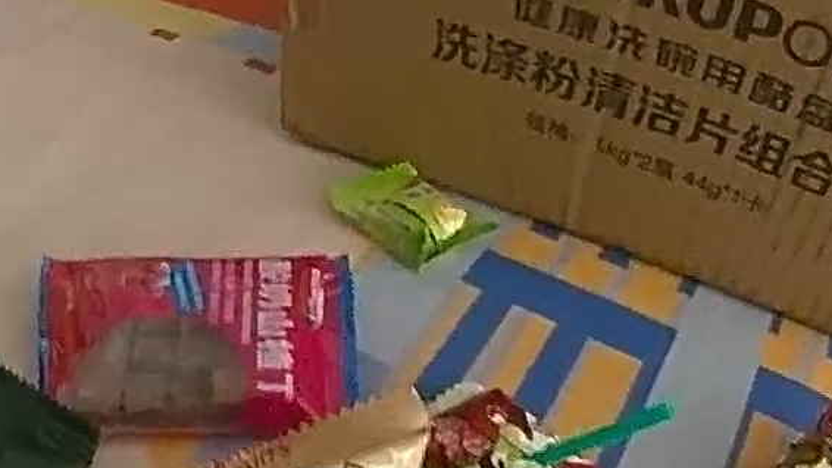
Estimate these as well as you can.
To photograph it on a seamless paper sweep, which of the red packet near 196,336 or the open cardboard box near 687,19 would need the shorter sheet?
The red packet
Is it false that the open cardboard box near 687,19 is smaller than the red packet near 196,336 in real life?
Yes
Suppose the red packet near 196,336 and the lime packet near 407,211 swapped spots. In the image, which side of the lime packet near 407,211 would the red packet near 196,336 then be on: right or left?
Right
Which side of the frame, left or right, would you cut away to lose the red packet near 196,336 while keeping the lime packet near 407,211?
Left
